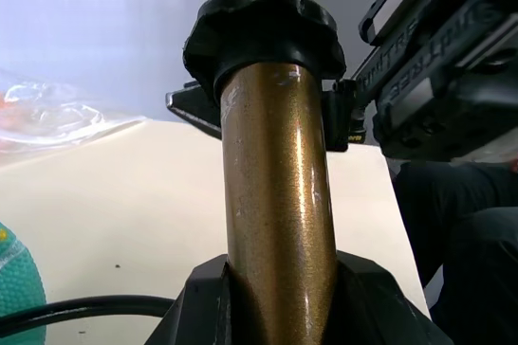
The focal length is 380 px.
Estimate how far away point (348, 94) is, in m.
0.121
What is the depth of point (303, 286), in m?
0.072
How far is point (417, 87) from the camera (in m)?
0.095
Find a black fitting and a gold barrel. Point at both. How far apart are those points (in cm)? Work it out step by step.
Black fitting: pixel (238, 33), depth ≈ 8.2 cm
Gold barrel: pixel (280, 231), depth ≈ 7.6 cm
Offset in the image plane ≈ 4.4 cm
Depth offset = 8.2 − 7.6 = 0.6 cm
Distance = √(offset in the image plane² + depth offset²) = √(4.4² + 0.6²) = 4.4 cm
